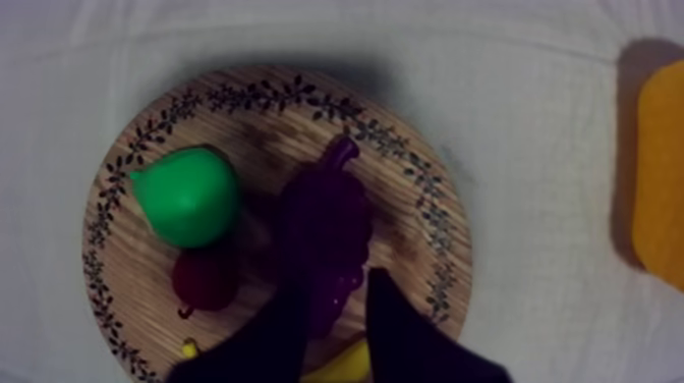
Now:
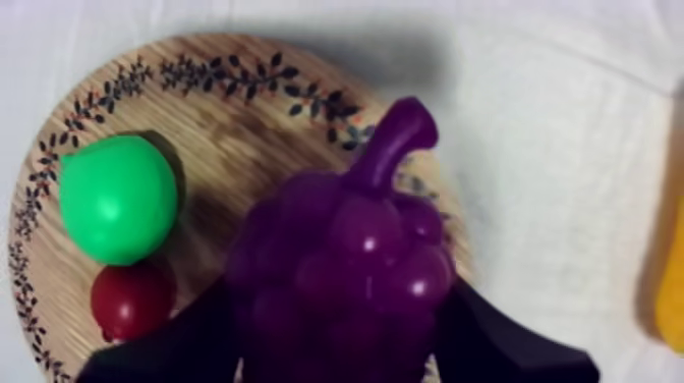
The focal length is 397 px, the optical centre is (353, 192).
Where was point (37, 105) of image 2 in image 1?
[99, 136]
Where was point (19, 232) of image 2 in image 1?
[93, 242]
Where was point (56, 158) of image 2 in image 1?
[124, 175]
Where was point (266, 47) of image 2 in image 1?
[288, 71]
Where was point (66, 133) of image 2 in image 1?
[131, 155]
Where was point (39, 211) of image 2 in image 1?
[111, 221]
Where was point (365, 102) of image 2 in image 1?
[367, 104]
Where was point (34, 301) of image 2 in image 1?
[109, 299]
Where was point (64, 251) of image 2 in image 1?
[137, 251]
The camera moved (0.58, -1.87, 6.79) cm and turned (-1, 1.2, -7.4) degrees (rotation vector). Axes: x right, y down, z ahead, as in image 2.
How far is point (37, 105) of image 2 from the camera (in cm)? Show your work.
Same point in image 1: (99, 136)
Lens distortion: too large to triangulate
Estimated depth ≈ 19.1 cm
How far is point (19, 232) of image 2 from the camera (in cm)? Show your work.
Same point in image 1: (93, 242)
Lens distortion: too large to triangulate
Estimated depth ≈ 19.3 cm
